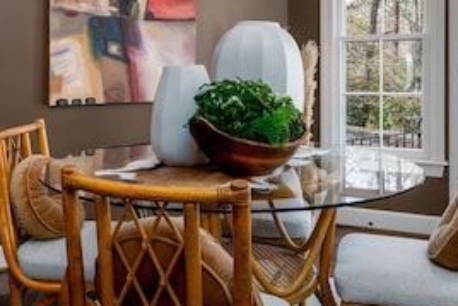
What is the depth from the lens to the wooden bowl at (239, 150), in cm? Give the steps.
Edge pixels: (189, 125), (298, 150)
Physical size across the line of sight ≈ 33.6 cm
Apparent size = sqrt((298 - 189)^2 + (150 - 125)^2) = 112 px
Focal length ≈ 580 px
Depth = focal length * physical size / apparent size = 580 * 33.6 / 112 = 174.0 cm
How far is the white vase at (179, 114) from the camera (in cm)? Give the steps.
Edge pixels: (182, 65), (176, 166)
Physical size across the line of sight ≈ 33.4 cm
Apparent size = sqrt((182 - 176)^2 + (166 - 65)^2) = 101 px
Depth = focal length * physical size / apparent size = 580 * 33.4 / 101 = 191.8 cm
